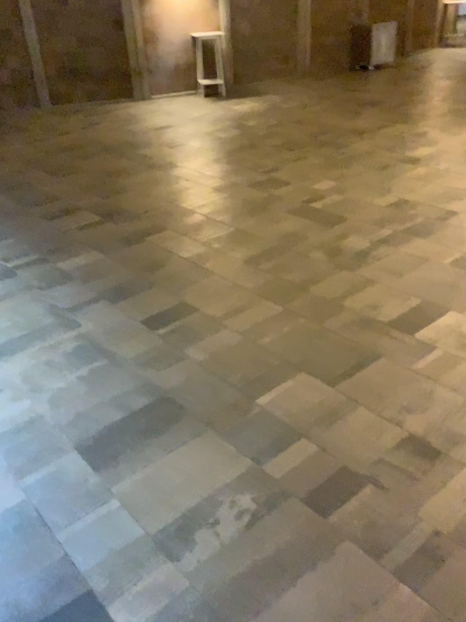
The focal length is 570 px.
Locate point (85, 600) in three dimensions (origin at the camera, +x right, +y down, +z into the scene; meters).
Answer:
(-0.56, 1.10, 2.21)

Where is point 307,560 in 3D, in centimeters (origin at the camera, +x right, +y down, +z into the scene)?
(29, 99, 229)

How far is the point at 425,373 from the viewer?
3.29 metres

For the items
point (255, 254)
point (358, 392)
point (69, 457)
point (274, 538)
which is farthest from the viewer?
point (255, 254)

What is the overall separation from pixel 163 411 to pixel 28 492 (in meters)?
0.79

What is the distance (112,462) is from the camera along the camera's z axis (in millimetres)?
2831

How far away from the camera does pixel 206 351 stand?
3.63m

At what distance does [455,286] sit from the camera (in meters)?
4.16

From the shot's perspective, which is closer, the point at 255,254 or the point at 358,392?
the point at 358,392

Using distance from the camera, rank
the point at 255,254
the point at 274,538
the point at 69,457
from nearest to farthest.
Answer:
the point at 274,538 → the point at 69,457 → the point at 255,254

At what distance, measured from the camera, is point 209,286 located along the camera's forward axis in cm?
439

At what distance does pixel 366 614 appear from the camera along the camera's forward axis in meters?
2.08

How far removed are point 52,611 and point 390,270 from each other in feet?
10.8

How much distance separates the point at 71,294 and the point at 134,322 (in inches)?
28.1

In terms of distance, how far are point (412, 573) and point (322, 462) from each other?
66 cm

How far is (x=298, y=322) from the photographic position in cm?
388

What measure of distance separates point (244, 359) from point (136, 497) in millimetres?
1177

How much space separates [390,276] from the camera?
14.3 feet

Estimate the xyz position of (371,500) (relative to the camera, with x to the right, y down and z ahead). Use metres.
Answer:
(0.61, 0.83, 2.53)

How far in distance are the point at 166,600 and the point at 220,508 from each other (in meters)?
0.47

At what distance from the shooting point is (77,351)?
3.72 m

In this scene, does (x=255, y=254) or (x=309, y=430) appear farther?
(x=255, y=254)
